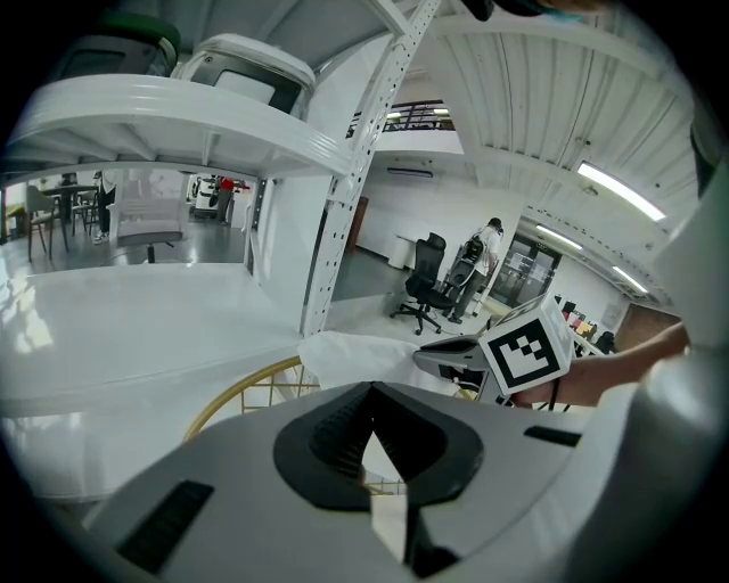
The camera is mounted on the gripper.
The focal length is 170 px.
Operator: I'd like to know how much farther pixel (469, 318) is than pixel (436, 273) from where the camera is. I need it in feet.
Robot: 3.0 ft
Operator: I'd like to know how much farther pixel (213, 220) is than pixel (255, 376) from where the camera is. I need it in feet.
Robot: 9.4 ft
Operator: I'd like to know how much farther pixel (391, 197) is than pixel (326, 159) from where the camera is. I need it in feet.
Robot: 12.9 ft
Operator: the depth at pixel (410, 196), in feet?
Robot: 12.7 ft
Operator: dist pixel (469, 318) to pixel (255, 376), in feet?
Robot: 11.9 ft
